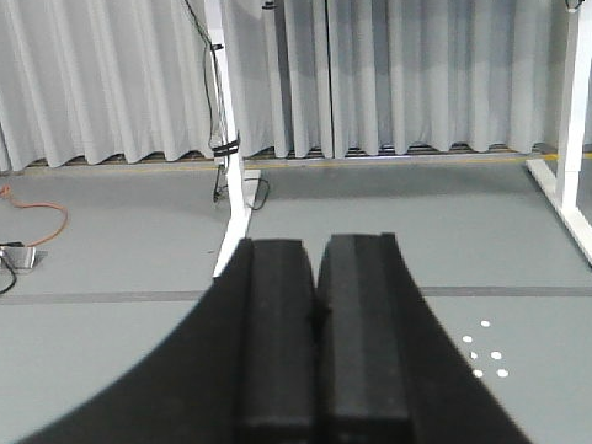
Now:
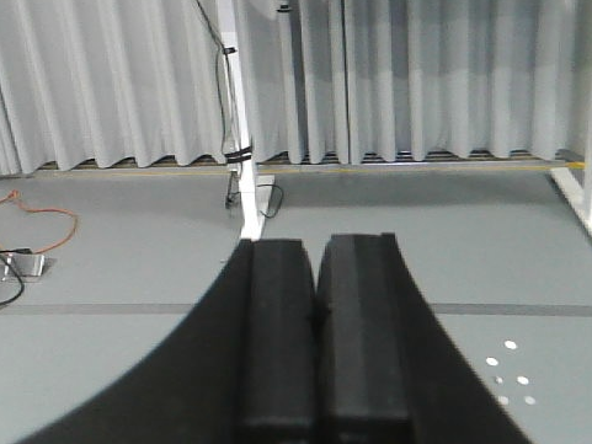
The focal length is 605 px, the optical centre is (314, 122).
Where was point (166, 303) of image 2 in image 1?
[156, 291]
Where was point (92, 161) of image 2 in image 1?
[82, 158]
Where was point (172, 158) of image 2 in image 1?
[161, 153]
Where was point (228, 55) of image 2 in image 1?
[215, 52]
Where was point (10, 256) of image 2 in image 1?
[2, 249]
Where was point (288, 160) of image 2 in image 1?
[274, 155]
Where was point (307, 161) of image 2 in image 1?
[292, 156]
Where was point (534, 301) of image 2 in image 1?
[510, 284]
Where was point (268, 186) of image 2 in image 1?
[255, 180]
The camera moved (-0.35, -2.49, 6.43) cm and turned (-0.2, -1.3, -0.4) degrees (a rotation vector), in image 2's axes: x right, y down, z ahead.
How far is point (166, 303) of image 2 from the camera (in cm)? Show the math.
Match in image 1: (156, 291)
Lens distortion: small
Without the rotation = (156, 291) rotated by (0.2, 1.3, 0.4) degrees = (170, 287)
Parallax in y = 287 - 303 = -16 px
Pixels from centre = 287 - 122 = 165 px
Depth = (focal length * move down - pixels from centre * move ahead) / parallax = (605 * (-2.49) - 165 * 6.43) / (-16) = (-1506.45 - 1060.95) / (-16) = -2567.4 / (-16) = 160.5 cm
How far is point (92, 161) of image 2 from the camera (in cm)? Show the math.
Match in image 1: (82, 158)
Lens distortion: small
Without the rotation = (82, 158) rotated by (0.2, 1.3, 0.4) degrees = (97, 154)
Parallax in y = 154 - 161 = -7 px, too small to triangulate
Depth ~ 246.4 cm
